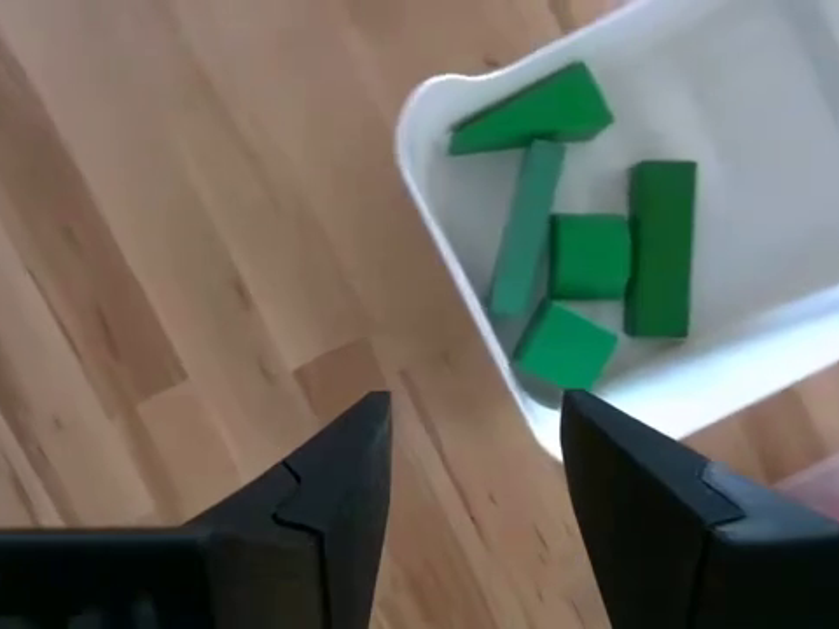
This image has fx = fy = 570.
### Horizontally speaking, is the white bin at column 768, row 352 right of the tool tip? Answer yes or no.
yes

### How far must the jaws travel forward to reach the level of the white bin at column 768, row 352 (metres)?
~0.097 metres

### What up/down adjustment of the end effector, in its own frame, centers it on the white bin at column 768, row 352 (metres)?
0.031 metres down

